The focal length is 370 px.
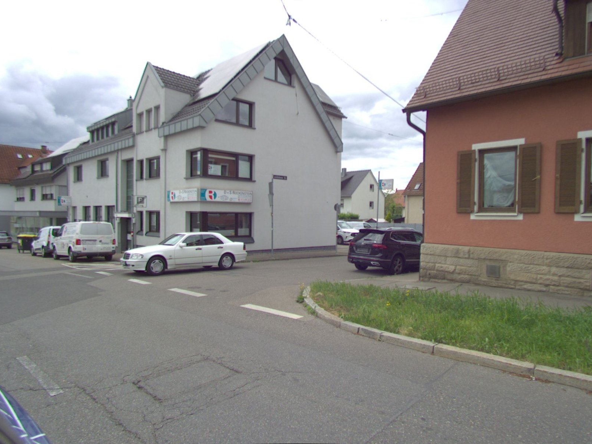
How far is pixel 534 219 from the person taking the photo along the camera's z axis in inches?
319

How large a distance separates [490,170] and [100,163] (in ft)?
88.4

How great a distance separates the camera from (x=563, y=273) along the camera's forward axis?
7.66m

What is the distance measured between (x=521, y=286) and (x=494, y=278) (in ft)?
1.84

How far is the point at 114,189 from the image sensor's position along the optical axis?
2499 centimetres

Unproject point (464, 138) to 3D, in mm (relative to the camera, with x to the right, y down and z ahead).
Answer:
(4195, -2035, 9153)

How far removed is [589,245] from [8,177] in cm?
6157

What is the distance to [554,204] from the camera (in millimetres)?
7864

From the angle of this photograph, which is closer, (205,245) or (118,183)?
(205,245)

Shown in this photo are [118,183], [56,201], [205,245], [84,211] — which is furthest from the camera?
[56,201]

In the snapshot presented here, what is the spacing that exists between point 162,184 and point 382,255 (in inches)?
513

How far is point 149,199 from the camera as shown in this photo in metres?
21.4

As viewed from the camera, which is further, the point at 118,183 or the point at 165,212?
the point at 118,183

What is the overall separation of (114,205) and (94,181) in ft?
13.7

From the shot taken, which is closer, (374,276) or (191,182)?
(374,276)

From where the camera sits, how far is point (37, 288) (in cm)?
909

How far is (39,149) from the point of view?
56.8 m

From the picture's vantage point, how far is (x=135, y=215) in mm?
22683

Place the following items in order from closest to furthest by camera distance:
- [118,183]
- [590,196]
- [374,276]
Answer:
1. [590,196]
2. [374,276]
3. [118,183]

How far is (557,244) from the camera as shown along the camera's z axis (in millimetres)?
7786

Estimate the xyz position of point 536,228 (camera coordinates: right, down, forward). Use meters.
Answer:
(5.29, 0.14, 8.06)

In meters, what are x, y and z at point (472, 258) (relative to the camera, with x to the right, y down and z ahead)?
(4.31, 0.86, 8.98)

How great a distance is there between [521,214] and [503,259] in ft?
3.53
